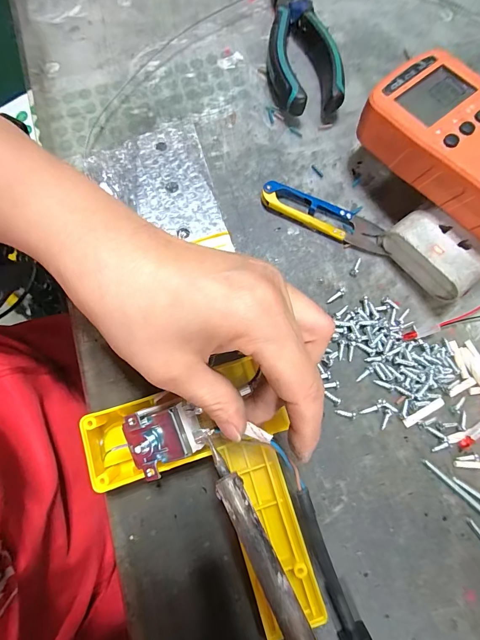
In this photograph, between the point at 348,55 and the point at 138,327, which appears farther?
the point at 348,55

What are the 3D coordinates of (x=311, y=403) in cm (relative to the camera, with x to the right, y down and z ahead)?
(2.9, 3.4, 13.4)

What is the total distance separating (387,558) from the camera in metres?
0.205

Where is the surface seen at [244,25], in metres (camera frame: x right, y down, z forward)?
(0.004, -0.245, 0.275)

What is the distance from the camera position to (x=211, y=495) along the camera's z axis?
0.207 meters

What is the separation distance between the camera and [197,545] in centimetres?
20.3

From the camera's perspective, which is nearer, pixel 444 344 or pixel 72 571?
pixel 444 344

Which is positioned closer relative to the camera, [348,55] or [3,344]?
[348,55]

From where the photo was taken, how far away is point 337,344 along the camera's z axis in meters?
0.227

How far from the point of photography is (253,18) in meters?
0.275

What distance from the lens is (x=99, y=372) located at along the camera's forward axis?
218 mm

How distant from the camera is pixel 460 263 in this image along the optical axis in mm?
211

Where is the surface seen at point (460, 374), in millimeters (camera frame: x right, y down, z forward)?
(152, 38, 227)

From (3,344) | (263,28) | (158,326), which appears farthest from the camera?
(3,344)

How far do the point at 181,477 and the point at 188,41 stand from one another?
331 millimetres

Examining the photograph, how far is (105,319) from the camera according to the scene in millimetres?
130

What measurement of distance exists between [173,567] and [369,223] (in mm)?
265

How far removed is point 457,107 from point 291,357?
0.197 m

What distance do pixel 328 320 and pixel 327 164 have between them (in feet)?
0.506

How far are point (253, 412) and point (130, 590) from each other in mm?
137

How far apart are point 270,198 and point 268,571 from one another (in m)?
0.221

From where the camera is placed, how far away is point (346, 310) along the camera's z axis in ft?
0.760

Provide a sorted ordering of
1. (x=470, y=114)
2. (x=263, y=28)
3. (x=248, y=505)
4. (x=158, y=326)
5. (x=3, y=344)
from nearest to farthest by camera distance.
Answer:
(x=158, y=326) < (x=248, y=505) < (x=470, y=114) < (x=263, y=28) < (x=3, y=344)
